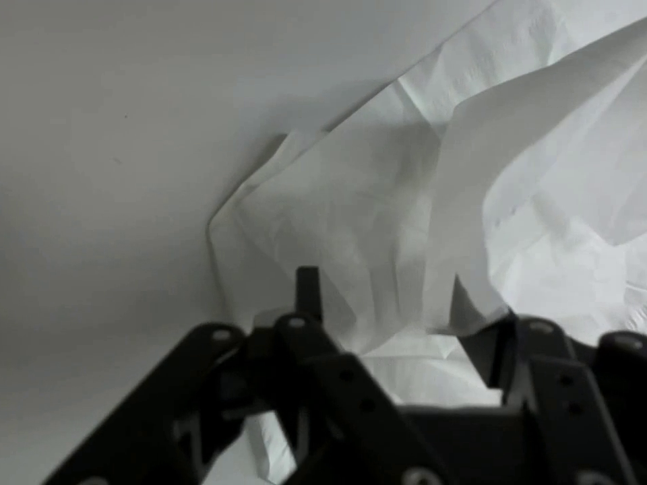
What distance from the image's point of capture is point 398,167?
25.8 centimetres

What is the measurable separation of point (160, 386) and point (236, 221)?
0.517ft

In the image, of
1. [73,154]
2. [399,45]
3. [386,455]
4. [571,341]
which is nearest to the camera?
[386,455]

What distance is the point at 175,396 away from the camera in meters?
0.094

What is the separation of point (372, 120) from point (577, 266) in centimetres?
14.1

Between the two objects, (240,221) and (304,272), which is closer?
(304,272)

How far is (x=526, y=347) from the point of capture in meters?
0.118

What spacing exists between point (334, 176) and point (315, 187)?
0.011 m

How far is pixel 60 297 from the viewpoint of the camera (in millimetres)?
242

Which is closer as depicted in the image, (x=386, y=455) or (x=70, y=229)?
(x=386, y=455)

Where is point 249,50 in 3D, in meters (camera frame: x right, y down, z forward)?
(-0.037, -0.095, 0.245)

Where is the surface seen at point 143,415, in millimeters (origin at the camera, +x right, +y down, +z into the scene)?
(-33, 32, 89)

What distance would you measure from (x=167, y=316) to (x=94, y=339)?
3.8 centimetres

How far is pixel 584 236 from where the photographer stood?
28.2cm

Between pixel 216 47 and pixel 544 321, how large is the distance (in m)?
0.195

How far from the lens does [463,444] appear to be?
3.50 inches

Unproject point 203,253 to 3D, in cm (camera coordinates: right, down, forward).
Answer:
(-6.2, 0.6, 25.2)

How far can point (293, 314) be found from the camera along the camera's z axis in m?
0.127

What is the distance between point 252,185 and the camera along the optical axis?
24.9 cm

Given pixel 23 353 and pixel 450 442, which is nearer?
pixel 450 442

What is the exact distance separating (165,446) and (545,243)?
0.247 m

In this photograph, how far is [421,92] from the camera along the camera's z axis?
0.259 m

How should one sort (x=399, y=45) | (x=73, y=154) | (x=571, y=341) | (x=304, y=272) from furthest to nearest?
(x=399, y=45), (x=73, y=154), (x=304, y=272), (x=571, y=341)
